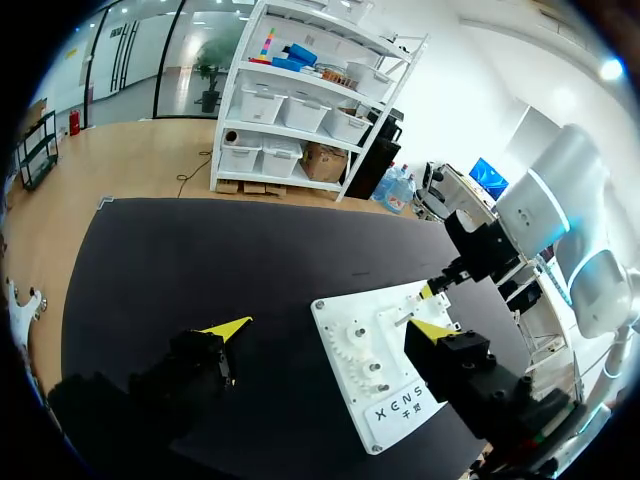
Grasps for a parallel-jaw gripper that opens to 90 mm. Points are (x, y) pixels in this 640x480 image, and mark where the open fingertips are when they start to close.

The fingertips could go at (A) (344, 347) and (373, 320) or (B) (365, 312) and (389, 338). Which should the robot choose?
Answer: A

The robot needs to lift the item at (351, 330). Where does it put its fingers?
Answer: [[346, 313], [371, 352]]

